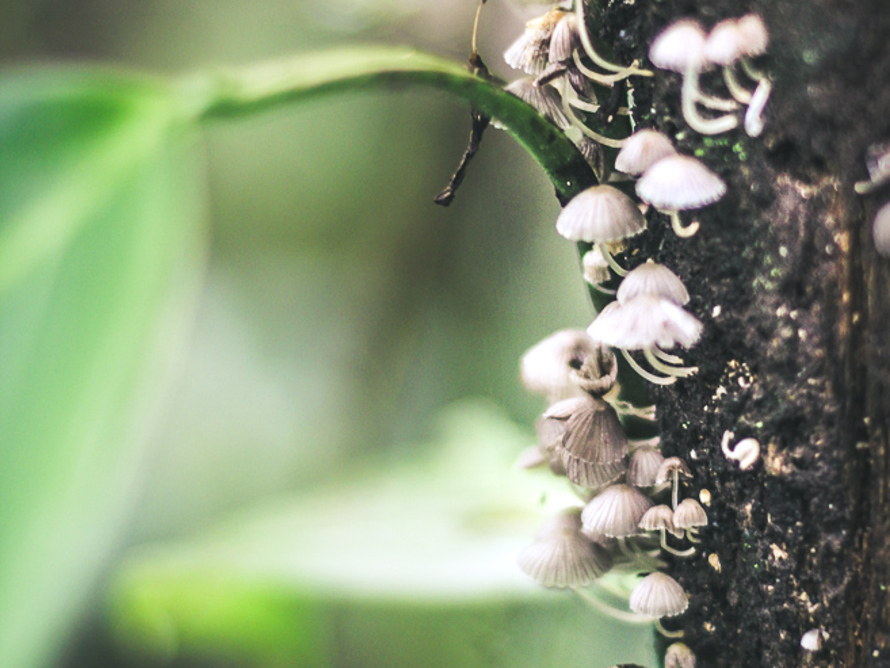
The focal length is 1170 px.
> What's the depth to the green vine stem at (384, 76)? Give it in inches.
4.6 inches, roughly.
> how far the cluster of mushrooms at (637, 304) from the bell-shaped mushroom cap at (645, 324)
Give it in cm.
About 0.3 centimetres.
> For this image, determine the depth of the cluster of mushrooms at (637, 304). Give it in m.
0.127 metres or so.
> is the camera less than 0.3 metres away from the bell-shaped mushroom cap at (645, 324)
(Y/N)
Y.
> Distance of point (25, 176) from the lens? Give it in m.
0.104 metres, roughly.
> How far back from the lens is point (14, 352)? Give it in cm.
It's 9.9 centimetres away.
